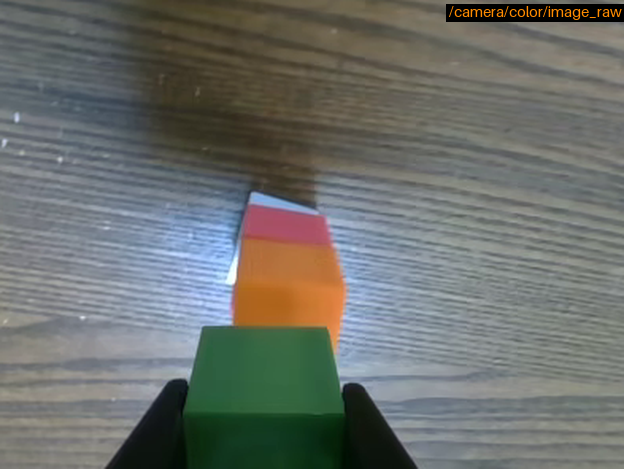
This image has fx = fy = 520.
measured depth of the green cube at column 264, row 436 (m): 0.08
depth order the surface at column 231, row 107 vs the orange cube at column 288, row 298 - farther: surface at column 231, row 107
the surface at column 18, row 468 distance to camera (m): 0.22
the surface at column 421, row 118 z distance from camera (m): 0.19
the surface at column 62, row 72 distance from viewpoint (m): 0.17
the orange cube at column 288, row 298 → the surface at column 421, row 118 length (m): 0.09
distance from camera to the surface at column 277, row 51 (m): 0.17
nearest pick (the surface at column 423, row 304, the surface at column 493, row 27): surface at column 493, row 27
